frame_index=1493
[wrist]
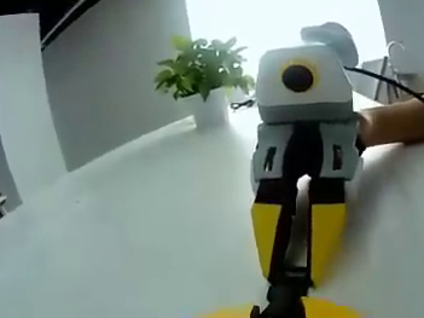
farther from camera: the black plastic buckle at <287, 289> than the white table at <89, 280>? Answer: no
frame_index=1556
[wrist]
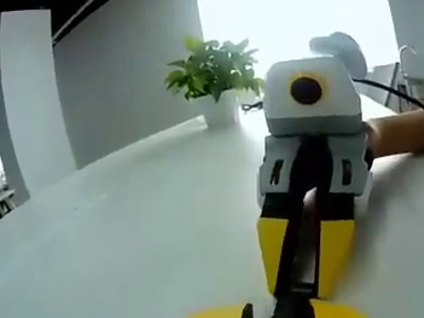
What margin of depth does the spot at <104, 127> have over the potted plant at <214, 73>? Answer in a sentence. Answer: Along the optical axis, the spot at <104, 127> is offset behind the potted plant at <214, 73> by 2.19 m.
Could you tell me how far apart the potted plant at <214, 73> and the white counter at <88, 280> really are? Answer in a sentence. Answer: The white counter at <88, 280> lies at a distance from the potted plant at <214, 73> of about 0.79 m.
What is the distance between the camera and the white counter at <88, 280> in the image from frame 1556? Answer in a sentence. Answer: The camera sees the white counter at <88, 280> in the image from frame 1556 at a depth of 0.20 m.
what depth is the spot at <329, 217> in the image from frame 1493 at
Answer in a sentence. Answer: The spot at <329, 217> in the image from frame 1493 appears at a camera distance of 0.14 m.
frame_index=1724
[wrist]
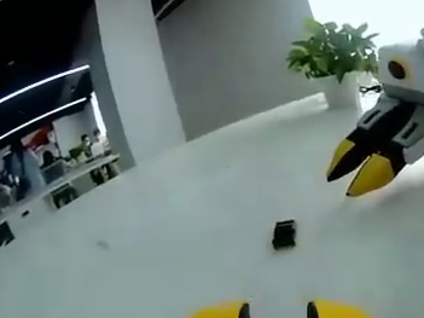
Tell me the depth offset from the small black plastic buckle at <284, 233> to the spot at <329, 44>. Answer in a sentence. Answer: The extra depth of the spot at <329, 44> over the small black plastic buckle at <284, 233> is 0.57 m.
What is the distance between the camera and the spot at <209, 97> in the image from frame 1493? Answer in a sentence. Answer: The camera depth at the spot at <209, 97> in the image from frame 1493 is 0.90 m.
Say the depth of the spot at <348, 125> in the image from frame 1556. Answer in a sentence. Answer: The image puts the spot at <348, 125> in the image from frame 1556 at a depth of 0.17 m.
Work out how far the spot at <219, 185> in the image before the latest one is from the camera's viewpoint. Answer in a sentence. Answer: The camera is separated from the spot at <219, 185> in the image before the latest one by 0.35 m.
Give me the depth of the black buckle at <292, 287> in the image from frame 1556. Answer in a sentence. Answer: The black buckle at <292, 287> in the image from frame 1556 sits 0.13 m from the camera.
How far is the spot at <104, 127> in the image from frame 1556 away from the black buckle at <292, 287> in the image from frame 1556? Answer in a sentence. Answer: The spot at <104, 127> in the image from frame 1556 and the black buckle at <292, 287> in the image from frame 1556 sit about 3.30 m from each other.
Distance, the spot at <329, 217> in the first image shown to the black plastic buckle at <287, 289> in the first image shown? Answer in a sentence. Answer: Going straight from the spot at <329, 217> in the first image shown to the black plastic buckle at <287, 289> in the first image shown covers 0.05 m.
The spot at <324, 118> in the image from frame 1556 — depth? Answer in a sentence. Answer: The range from the camera to the spot at <324, 118> in the image from frame 1556 is 0.16 m.
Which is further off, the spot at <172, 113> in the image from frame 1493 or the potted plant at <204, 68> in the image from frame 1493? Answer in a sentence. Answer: Of the pair the spot at <172, 113> in the image from frame 1493 and the potted plant at <204, 68> in the image from frame 1493, the one farther out is the spot at <172, 113> in the image from frame 1493.
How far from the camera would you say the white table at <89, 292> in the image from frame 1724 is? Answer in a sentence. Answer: The distance from the camera to the white table at <89, 292> in the image from frame 1724 is 0.23 m.
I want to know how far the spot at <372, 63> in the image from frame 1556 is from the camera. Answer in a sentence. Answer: Measured from the camera, the spot at <372, 63> in the image from frame 1556 is 1.81 m away.
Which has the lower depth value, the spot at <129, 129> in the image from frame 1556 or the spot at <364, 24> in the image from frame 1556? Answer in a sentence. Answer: The spot at <129, 129> in the image from frame 1556 and the spot at <364, 24> in the image from frame 1556 differ in depth, and the closer of them is the spot at <364, 24> in the image from frame 1556.
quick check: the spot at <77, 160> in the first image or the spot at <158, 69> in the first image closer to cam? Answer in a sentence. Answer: From the camera's viewpoint, the closer of the spot at <77, 160> in the first image and the spot at <158, 69> in the first image is the spot at <158, 69> in the first image.
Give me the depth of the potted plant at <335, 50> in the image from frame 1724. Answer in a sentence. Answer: The camera's distance to the potted plant at <335, 50> in the image from frame 1724 comes out to 0.76 m.
